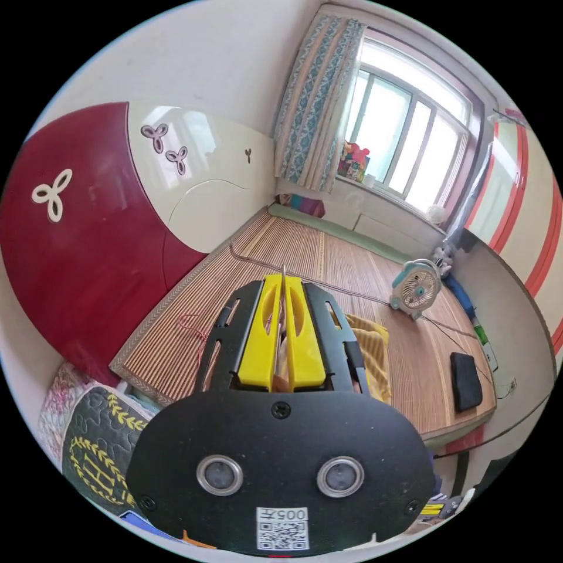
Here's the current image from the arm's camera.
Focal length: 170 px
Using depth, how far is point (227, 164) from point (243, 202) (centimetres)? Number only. 25.5
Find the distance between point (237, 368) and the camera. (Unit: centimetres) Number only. 6.4
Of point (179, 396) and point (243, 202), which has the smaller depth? point (179, 396)
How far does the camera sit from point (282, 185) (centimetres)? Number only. 136.0
